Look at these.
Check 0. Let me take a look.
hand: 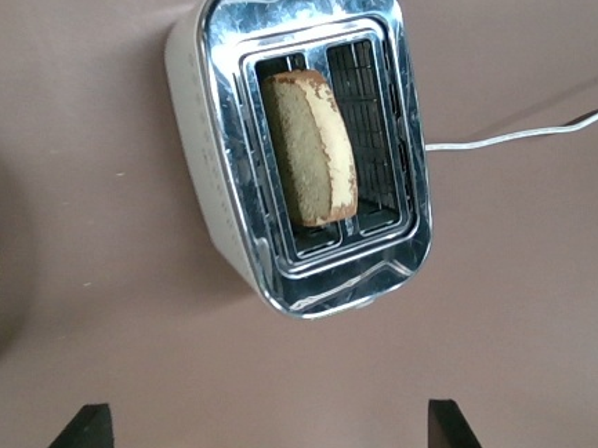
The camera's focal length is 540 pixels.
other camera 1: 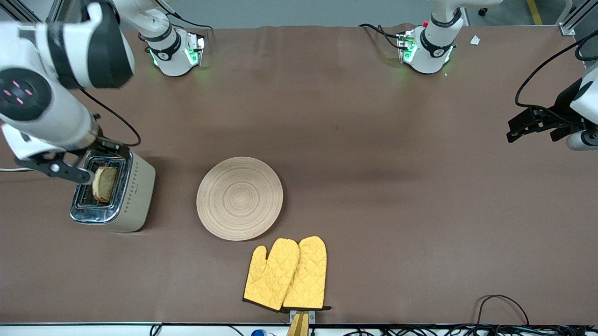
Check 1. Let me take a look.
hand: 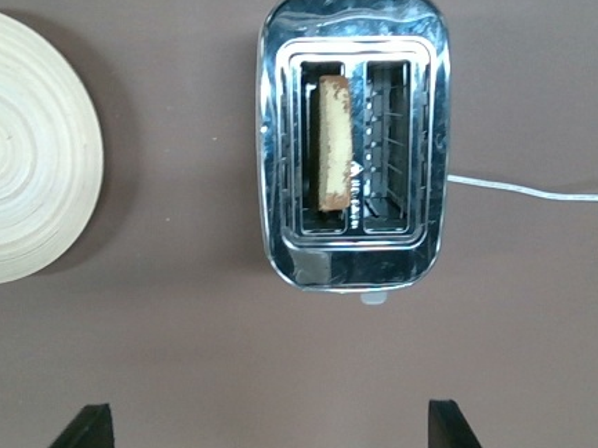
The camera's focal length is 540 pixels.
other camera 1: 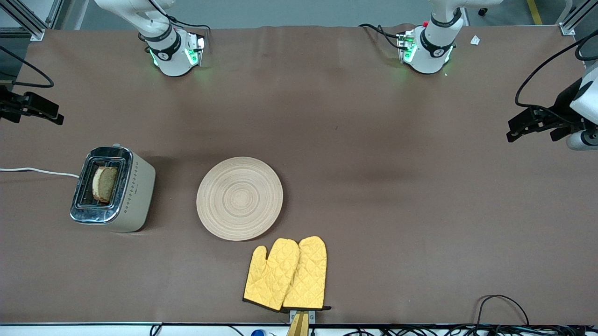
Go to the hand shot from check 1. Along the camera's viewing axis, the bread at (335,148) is 15.2 inches out.
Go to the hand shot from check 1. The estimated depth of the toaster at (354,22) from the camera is 16.0 inches.
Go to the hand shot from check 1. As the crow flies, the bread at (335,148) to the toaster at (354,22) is 4.1 inches.
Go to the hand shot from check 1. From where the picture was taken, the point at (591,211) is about 24.8 inches away.
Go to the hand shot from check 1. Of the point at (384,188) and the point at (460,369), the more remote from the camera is the point at (460,369).
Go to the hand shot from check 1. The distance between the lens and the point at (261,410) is 26.9 inches.
